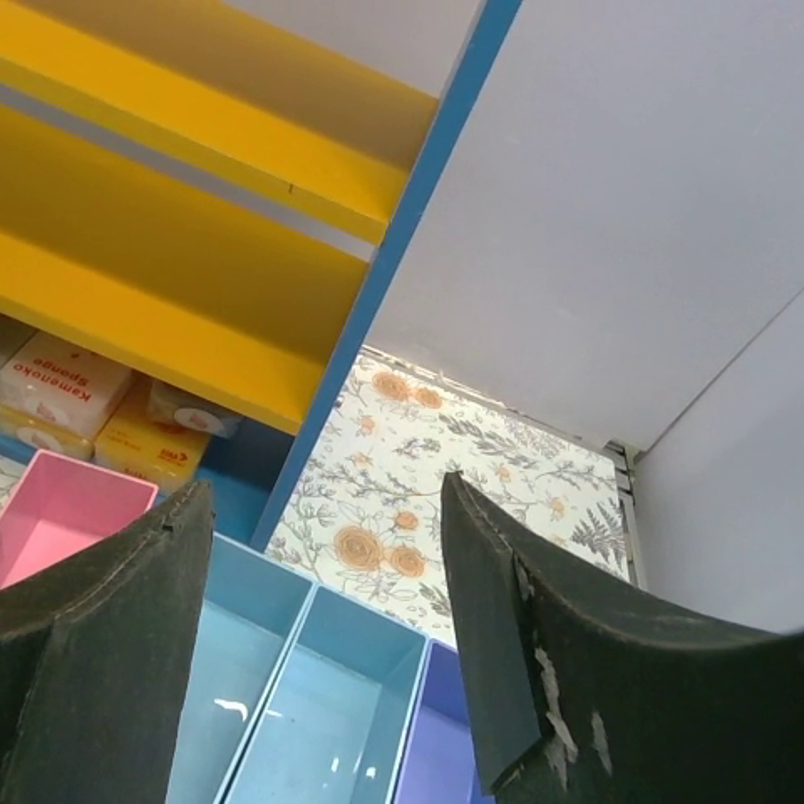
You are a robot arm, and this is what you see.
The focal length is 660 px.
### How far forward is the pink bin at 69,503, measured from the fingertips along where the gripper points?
roughly 5.5 inches

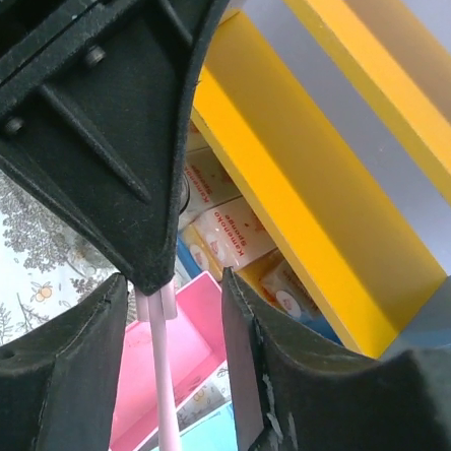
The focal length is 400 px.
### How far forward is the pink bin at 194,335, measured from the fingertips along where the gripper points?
roughly 3.9 inches

